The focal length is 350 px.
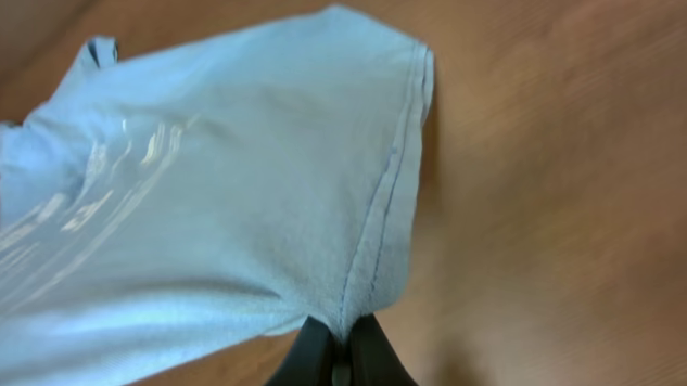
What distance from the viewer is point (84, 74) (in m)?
0.496

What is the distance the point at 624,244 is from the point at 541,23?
0.243 metres

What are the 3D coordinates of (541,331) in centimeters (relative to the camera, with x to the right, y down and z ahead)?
(20.9, 14.7, 37.2)

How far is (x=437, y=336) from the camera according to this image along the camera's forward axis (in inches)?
15.59

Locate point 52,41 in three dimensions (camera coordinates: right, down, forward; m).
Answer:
(-0.432, -0.225, 0.513)

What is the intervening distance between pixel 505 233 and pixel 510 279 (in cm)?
4.9

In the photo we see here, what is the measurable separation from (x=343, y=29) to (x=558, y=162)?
0.278 meters

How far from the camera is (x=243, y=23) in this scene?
44.3 cm

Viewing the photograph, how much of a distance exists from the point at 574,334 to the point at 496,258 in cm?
10.8

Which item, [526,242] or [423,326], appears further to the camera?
[423,326]

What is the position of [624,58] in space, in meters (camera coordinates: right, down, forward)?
(0.281, -0.135, 0.350)

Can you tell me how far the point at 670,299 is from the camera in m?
0.345

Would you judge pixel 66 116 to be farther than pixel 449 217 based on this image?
Yes

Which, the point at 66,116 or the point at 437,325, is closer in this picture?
the point at 437,325

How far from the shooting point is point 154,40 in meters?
0.473

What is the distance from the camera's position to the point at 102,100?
0.477 metres

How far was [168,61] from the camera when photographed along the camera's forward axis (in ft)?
1.506

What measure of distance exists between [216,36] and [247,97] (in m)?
0.106

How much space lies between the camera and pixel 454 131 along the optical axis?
388 mm

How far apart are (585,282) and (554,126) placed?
16.5 centimetres

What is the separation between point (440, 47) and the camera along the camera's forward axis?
1.278ft
